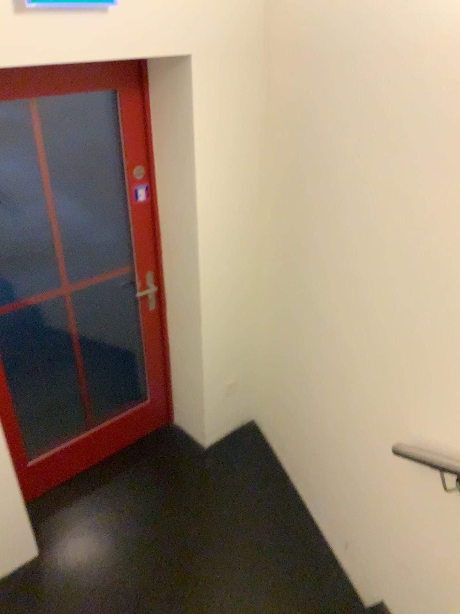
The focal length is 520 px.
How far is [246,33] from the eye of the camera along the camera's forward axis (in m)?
2.16

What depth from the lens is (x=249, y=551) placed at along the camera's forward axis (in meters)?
2.46

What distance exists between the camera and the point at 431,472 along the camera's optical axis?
1627 millimetres

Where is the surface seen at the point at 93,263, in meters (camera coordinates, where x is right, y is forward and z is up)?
(-0.97, 3.67, 0.26)

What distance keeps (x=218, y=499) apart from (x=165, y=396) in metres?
0.71

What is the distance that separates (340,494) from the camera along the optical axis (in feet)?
7.47

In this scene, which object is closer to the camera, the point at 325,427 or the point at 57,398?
the point at 325,427

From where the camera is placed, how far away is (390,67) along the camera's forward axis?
1479 mm

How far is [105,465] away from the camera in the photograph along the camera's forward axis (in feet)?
9.69

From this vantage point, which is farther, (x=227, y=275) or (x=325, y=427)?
(x=227, y=275)

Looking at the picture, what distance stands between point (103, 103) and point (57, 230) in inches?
37.3

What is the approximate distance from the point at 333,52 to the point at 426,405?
1194mm

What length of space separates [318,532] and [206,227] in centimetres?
159

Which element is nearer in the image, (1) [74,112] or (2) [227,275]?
(2) [227,275]

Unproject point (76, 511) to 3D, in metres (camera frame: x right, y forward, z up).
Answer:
(-0.79, 2.68, -1.09)

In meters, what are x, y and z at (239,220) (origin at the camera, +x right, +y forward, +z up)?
(0.05, 2.55, 0.39)

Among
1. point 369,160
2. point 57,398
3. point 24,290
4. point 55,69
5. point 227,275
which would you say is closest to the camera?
point 369,160

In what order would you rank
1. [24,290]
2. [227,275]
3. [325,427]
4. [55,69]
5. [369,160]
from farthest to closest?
[24,290] → [227,275] → [325,427] → [55,69] → [369,160]

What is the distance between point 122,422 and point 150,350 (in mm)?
470

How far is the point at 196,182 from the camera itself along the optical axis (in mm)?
2287

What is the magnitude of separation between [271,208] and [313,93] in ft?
2.27

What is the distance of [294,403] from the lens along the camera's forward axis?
2598 millimetres

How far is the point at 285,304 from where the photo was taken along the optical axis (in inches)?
99.8
